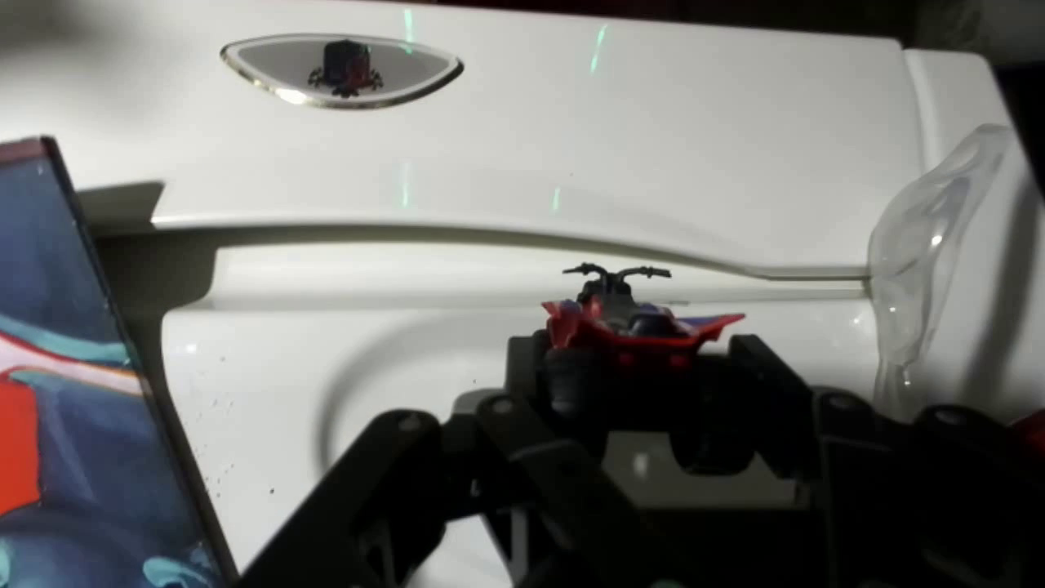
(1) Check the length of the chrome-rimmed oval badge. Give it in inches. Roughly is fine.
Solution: 4 in
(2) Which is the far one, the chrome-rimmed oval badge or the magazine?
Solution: The chrome-rimmed oval badge
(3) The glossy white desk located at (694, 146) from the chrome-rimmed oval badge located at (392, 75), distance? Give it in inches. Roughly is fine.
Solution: 5 in
